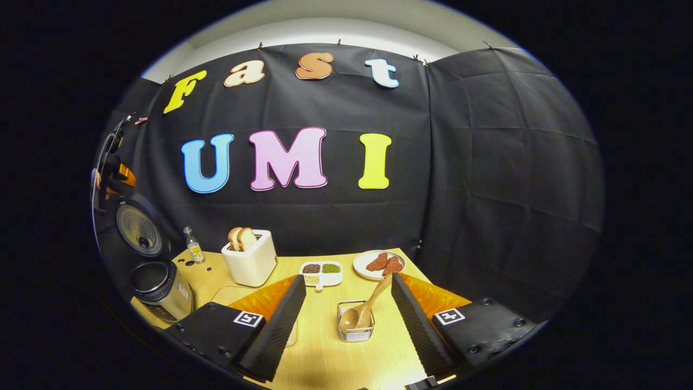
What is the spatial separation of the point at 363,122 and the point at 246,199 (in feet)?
2.24

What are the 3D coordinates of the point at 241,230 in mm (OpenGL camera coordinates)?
(-346, -113, -478)

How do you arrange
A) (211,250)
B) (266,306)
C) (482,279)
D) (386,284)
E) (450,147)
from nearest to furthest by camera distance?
(266,306) < (386,284) < (482,279) < (211,250) < (450,147)

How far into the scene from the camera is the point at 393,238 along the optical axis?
92.0 cm

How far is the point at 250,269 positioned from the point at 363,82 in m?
1.07

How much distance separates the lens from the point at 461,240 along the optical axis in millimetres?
745

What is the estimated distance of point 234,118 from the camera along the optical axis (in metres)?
0.59

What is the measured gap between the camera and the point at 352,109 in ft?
2.43

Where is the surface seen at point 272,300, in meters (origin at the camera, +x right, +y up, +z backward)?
(-0.051, -0.077, -0.090)

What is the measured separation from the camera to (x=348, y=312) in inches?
12.06

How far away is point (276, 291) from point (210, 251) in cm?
89.5

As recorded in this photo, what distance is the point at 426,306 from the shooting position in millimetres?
79

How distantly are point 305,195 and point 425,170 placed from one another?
26.23 inches

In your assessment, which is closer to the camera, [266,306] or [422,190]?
[266,306]

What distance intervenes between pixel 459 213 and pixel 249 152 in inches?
41.86

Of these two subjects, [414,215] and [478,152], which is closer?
[478,152]

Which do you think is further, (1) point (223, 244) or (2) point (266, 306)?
(1) point (223, 244)

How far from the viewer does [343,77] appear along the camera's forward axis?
696mm

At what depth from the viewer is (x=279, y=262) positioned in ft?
2.12

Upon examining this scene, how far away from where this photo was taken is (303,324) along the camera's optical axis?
324 mm

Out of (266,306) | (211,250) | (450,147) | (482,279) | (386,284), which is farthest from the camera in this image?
(450,147)

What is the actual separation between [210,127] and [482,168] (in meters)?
1.33

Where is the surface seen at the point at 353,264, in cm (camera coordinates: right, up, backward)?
(1.9, -26.8, -59.9)
